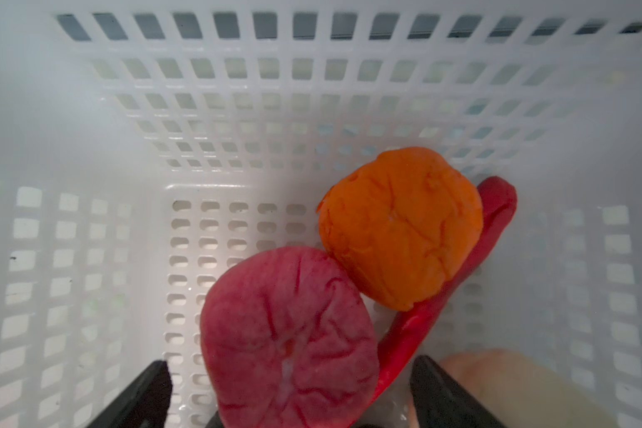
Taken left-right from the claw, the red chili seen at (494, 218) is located 3.9 inches to the right.
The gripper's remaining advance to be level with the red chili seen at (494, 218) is 2.1 inches.
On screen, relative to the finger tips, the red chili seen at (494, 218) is higher.
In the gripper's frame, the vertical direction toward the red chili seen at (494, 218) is up.
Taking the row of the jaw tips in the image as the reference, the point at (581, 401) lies below it.
